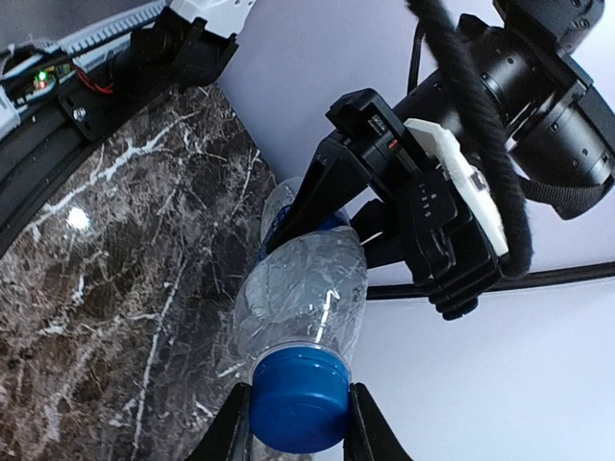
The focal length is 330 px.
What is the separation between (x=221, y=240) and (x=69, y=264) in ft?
0.77

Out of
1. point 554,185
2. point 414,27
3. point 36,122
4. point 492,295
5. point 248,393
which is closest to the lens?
point 248,393

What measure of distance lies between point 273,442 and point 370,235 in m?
0.12

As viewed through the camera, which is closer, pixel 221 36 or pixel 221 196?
pixel 221 36

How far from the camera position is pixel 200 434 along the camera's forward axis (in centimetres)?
37.8

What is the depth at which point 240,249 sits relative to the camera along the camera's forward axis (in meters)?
0.51

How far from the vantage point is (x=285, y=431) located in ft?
0.26

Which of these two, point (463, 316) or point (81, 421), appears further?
point (463, 316)

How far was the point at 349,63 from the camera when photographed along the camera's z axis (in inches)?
18.23

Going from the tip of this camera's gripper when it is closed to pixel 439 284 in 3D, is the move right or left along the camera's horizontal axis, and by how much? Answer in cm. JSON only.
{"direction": "right", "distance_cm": 4.1}

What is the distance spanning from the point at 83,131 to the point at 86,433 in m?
0.32

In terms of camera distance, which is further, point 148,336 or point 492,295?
point 492,295

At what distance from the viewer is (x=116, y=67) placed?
0.31 m

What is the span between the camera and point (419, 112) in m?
0.16

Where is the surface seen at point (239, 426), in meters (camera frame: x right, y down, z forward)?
(-0.014, 0.048, 0.070)

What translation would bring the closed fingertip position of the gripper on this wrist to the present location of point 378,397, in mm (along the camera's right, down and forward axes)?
(189, 341, 605)

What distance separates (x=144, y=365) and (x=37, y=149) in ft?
0.86

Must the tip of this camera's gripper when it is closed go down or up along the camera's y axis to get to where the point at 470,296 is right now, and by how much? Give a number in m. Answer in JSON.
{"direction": "up", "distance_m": 0.032}

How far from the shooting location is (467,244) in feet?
0.28

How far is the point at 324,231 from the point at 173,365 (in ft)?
1.04

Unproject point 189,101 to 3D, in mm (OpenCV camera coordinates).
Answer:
(-159, -191, 440)

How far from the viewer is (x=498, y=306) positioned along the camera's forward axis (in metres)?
0.71

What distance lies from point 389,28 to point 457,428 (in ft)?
2.50

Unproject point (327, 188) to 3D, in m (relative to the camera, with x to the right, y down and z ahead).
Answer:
(0.015, -0.021, 0.164)

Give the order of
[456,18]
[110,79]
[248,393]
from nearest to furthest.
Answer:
[248,393]
[110,79]
[456,18]

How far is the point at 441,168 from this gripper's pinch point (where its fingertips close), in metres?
0.09

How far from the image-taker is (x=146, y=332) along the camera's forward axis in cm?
34.2
